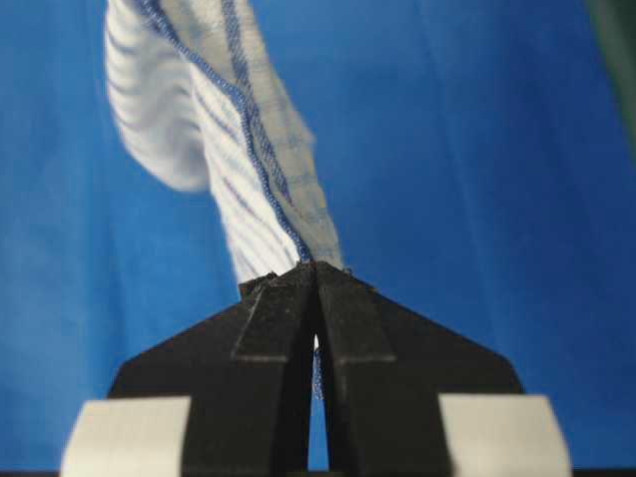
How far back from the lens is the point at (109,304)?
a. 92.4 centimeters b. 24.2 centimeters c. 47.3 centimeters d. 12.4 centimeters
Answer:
c
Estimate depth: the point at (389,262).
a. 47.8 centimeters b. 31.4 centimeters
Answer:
a
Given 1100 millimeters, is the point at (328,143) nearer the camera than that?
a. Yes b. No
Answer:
a
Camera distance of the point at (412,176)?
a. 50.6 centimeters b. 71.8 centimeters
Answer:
a
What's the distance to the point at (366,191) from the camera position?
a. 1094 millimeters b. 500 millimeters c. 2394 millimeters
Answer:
b
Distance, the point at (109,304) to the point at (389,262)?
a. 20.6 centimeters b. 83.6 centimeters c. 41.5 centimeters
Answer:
a
